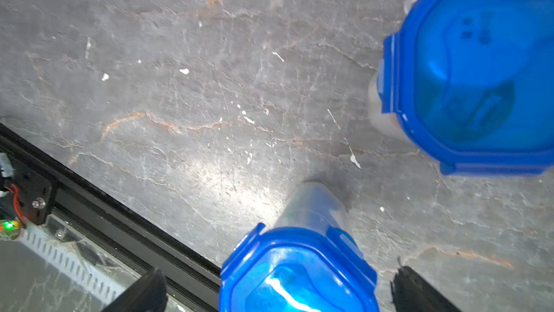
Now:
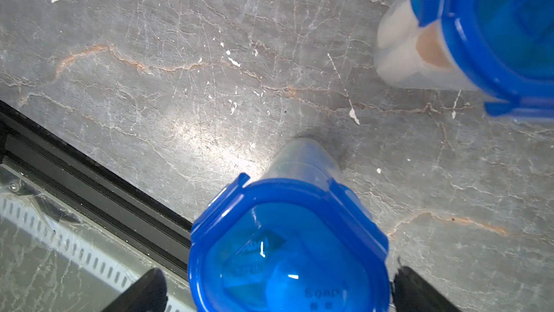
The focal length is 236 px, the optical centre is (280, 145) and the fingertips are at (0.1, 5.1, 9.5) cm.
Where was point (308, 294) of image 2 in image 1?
out of view
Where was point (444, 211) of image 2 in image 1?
[449, 246]
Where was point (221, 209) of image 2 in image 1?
[243, 253]
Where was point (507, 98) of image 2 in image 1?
[448, 165]
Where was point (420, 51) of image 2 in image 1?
[391, 122]
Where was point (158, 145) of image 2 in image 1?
[185, 192]
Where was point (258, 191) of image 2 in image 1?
[272, 237]
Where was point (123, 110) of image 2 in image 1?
[155, 164]
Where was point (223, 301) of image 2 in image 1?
out of view
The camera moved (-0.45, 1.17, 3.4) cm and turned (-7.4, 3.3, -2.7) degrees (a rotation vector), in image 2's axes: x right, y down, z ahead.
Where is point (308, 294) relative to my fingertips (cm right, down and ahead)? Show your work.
In image 1: out of view, so can't triangulate
Estimated depth ≈ 9.0 cm
Right of the camera ≈ 1.1 cm
Down from the camera ≈ 5.3 cm
Offset = (right, down, depth) − fingertips = (1.1, 5.3, 9.0) − (0.1, 5.1, 9.5) = (1.0, 0.2, -0.5) cm
Is that point where the fingertips would close? yes
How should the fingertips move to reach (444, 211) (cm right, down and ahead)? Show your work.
In image 1: (449, 246)
Lens distortion: small
Corrected for the turn = (449, 246) rotated by (7.4, -3.3, 2.7) degrees = (418, 215)
Shift in x = 418 − 444 = -26 px
Pixels from centre = 418 − 280 = 138 px
Depth = (focal length × move right − pixels from centre × move ahead) / shift = (236 × (-0.45) − 138 × 3.4) / (-26) = (-106.2 − 469.2) / (-26) = -575.4 / (-26) = 22.1 cm
Right of the camera ≈ 15.4 cm
Down from the camera ≈ 5.8 cm
Offset = (right, down, depth) − fingertips = (15.4, 5.8, 22.1) − (0.1, 5.1, 9.5) = (15.3, 0.7, 12.6) cm
Is that point where the fingertips would close? no
